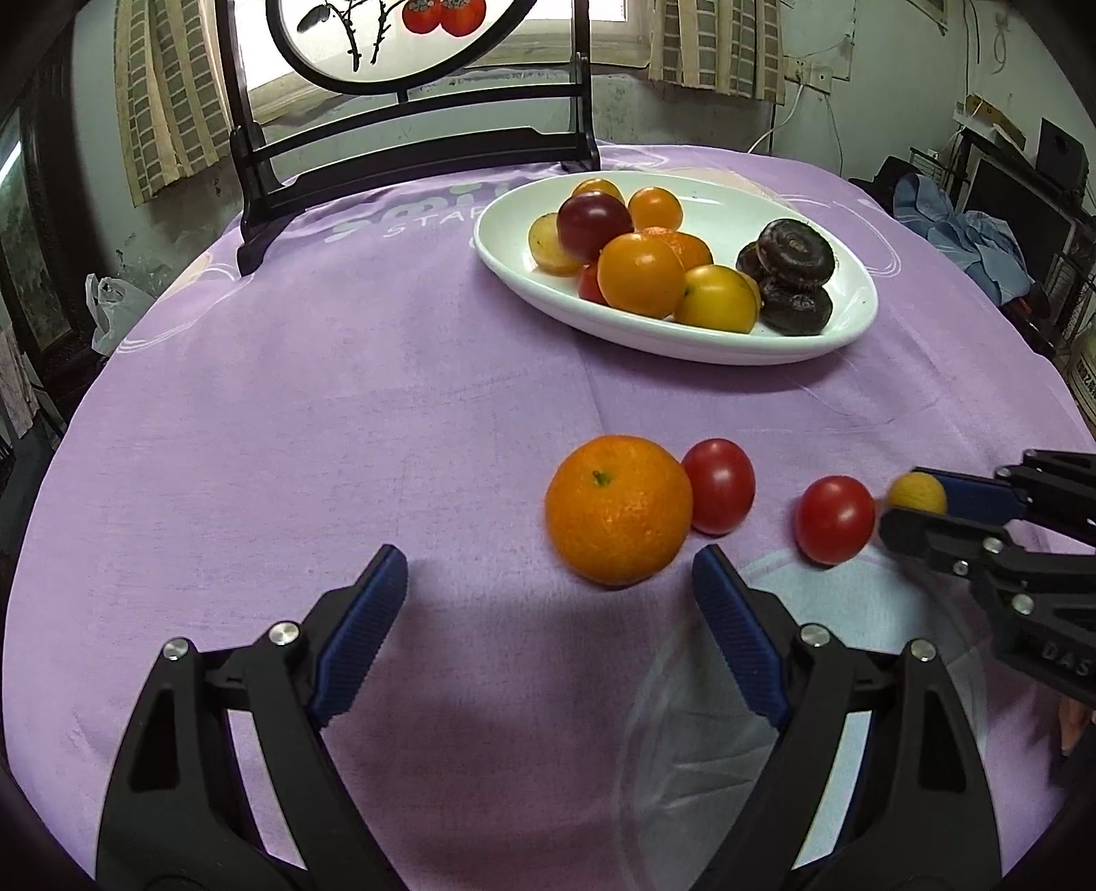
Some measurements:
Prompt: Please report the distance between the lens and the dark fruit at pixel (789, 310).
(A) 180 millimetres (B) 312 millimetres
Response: A

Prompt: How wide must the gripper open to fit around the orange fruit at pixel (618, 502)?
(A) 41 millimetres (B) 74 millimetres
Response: A

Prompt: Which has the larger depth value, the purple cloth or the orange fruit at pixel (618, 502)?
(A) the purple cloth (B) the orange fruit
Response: A

